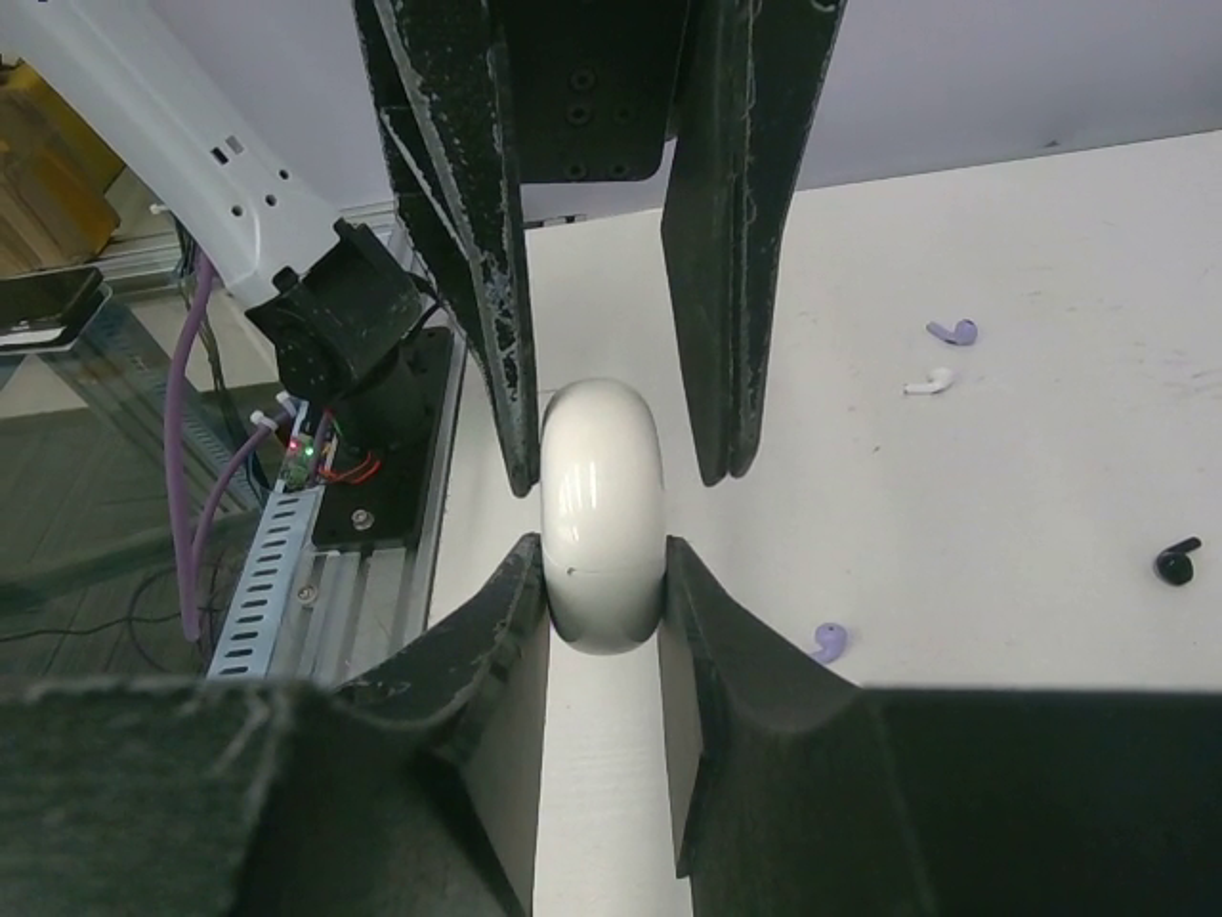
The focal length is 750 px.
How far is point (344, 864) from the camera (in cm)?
4.1
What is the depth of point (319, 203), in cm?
40.4
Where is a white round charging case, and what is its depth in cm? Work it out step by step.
Location: (602, 509)
Edge pixels: (603, 379), (603, 654)
Apparent span = 654 - 379 = 275 px
Physical span ~ 4.6 cm
Depth = focal length * physical span / apparent span = 750 * 4.6 / 275 = 12.5 cm
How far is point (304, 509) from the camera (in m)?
0.498
